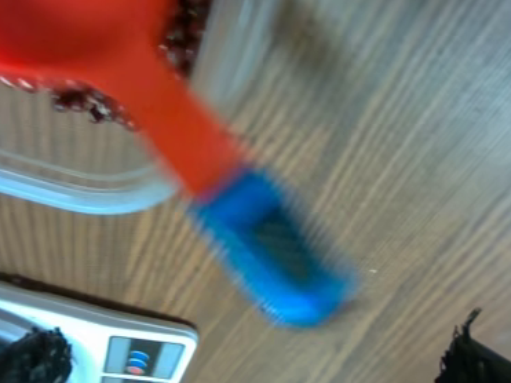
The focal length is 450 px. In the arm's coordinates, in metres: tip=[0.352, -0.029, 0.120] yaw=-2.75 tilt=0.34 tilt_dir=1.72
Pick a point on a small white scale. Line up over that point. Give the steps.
Small white scale: pixel (132, 349)
Spot straight below the gripper: (271, 227)
Gap right in the picture: about -0.103 m
Gap up in the picture: about -0.219 m
Picture right, in the arm's axes = (cos(yaw), sin(yaw)) = (cos(-2.75), sin(-2.75)) = (-0.924, -0.382)
Picture up, in the arm's axes = (-sin(yaw), cos(yaw)) = (0.382, -0.924)
Move = gap right * picture right + gap up * picture up = -0.103 * (-0.924, -0.382) + (-0.219) * (0.382, -0.924) = (0.012, 0.242) m
Goal = tip + move = (0.352, -0.029) + (0.012, 0.242) = (0.364, 0.213) m
Distance to move = sqrt(0.012^2 + 0.242^2) = 0.242 m
Lined up to begin with (within 0.02 m)? 0.242 >= 0.02, so no
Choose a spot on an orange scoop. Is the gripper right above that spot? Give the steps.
Orange scoop: pixel (50, 14)
Spot straight below the gripper: (271, 227)
Gap right in the picture: about -0.062 m
Gap up in the picture: about 0.044 m
Picture right, in the arm's axes = (cos(yaw), sin(yaw)) = (cos(-2.75), sin(-2.75)) = (-0.924, -0.382)
Picture up, in the arm's axes = (-sin(yaw), cos(yaw)) = (0.382, -0.924)
Move = gap right * picture right + gap up * picture up = -0.062 * (-0.924, -0.382) + 0.044 * (0.382, -0.924) = (0.074, -0.017) m
Goal = tip + move = (0.352, -0.029) + (0.074, -0.017) = (0.426, -0.046) m
Distance to move = sqrt(0.074^2 + (-0.017)^2) = 0.076 m
Lined up (within 0.02 m)? 0.076 >= 0.02, so no
